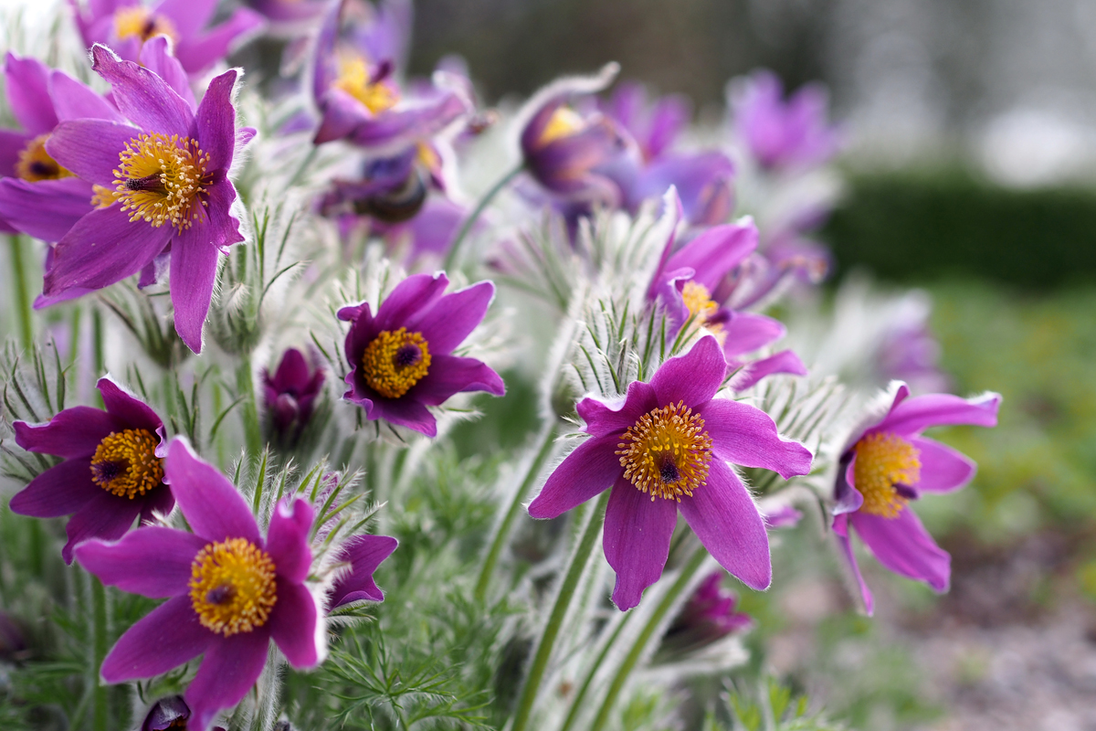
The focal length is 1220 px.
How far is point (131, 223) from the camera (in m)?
0.280
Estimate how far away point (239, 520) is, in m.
0.250
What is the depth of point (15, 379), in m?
0.287
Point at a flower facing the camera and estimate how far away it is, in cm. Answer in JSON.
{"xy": [673, 471], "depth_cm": 26.5}
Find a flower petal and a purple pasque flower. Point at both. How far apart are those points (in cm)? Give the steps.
Flower petal: at (637, 540), depth ≈ 27.2 cm
Purple pasque flower: at (150, 187), depth ≈ 27.3 cm
Offset in the image plane ≈ 13.4 cm
Depth offset = 27.3 - 27.2 = 0.1 cm
Straight-line distance = √(offset in the image plane² + depth offset²) = √(13.4² + 0.1²) = 13.4 cm
